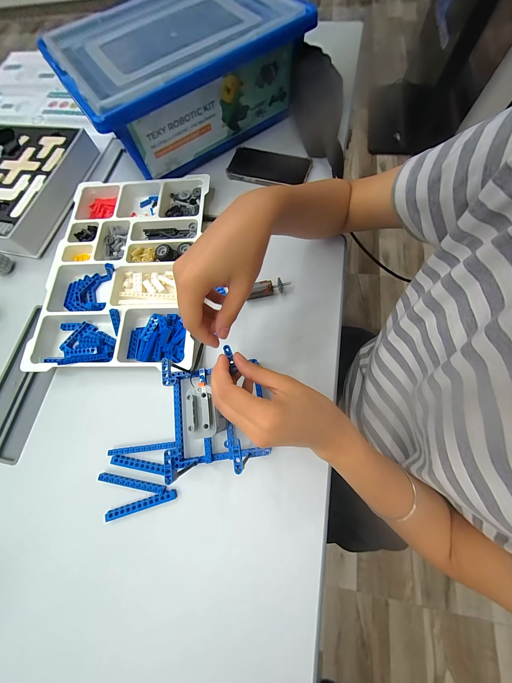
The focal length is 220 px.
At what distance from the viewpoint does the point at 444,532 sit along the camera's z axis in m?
0.260

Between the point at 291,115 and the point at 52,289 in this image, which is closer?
the point at 52,289

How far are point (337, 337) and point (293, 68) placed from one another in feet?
1.641

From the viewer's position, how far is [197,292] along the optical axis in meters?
0.192

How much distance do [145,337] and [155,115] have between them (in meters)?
0.351

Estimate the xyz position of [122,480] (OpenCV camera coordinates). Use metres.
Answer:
(-0.183, 0.190, 0.308)

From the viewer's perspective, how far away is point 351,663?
673 mm

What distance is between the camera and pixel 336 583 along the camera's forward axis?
740 mm

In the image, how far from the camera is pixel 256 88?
413 mm

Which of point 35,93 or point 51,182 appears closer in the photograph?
point 51,182

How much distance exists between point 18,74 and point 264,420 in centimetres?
115.3

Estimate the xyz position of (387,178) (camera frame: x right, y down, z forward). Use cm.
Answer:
(17.6, -21.9, 30.1)

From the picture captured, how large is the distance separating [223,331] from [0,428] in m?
0.415

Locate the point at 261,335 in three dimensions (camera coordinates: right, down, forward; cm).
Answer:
(0.9, -0.9, 36.3)

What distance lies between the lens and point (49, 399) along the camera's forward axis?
1.178ft

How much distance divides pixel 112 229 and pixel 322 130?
542 mm

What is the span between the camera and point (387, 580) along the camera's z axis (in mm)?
741

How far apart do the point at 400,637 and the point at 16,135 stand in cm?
169.4

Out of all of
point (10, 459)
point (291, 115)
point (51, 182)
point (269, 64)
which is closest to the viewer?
point (10, 459)

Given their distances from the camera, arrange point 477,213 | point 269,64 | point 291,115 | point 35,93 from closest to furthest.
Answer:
point 477,213 < point 269,64 < point 291,115 < point 35,93

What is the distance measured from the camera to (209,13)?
412 millimetres

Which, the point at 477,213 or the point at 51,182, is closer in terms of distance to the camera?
the point at 477,213

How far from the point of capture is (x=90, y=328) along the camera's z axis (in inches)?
14.83
